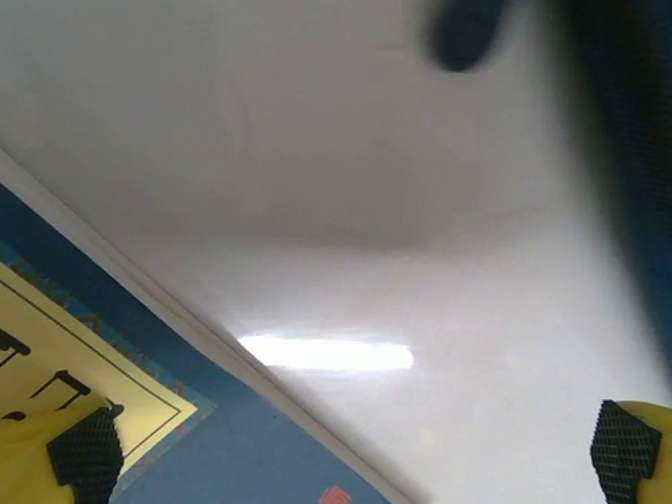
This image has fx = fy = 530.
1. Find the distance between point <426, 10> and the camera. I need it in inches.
3.8 inches
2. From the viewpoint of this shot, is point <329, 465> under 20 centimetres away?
yes
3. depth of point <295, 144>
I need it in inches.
3.8 inches
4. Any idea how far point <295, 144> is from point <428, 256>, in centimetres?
3.9 centimetres
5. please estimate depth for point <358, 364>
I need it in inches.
4.7 inches
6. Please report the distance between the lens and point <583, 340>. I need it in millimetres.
142 millimetres
